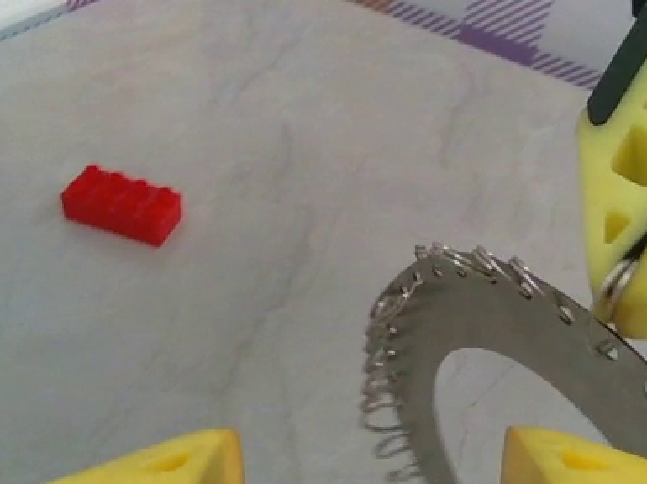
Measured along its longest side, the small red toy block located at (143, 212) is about 66 millimeters.
